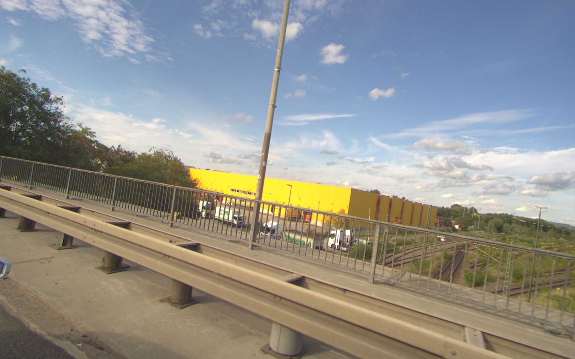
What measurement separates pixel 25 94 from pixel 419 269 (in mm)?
55437

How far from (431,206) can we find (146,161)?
159ft

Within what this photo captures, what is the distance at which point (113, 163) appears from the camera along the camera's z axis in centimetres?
3744

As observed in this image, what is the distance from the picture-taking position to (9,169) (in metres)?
11.6

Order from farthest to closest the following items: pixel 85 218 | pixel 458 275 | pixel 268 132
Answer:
pixel 458 275
pixel 268 132
pixel 85 218

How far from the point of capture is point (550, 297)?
40909 millimetres

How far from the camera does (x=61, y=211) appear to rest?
12.7 ft

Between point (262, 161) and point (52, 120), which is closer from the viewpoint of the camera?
point (262, 161)

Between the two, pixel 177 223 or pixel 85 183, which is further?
pixel 85 183

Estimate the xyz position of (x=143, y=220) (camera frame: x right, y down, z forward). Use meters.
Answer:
(-3.78, 0.83, 7.66)

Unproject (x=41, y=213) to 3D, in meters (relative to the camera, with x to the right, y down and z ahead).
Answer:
(-3.61, 0.36, 4.31)

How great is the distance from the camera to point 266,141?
640cm

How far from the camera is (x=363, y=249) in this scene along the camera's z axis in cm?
5329

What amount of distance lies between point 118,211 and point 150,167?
3028cm

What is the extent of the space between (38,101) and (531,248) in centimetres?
3516

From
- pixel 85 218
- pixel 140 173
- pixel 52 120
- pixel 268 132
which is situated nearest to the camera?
pixel 85 218

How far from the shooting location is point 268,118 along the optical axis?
643cm

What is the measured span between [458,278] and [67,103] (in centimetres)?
5819

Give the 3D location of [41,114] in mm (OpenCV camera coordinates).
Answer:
(-21848, -6247, 26079)

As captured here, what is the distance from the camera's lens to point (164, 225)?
7430 mm

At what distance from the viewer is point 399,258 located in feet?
196

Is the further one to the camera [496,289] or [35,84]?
[496,289]

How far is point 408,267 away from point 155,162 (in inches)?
1681
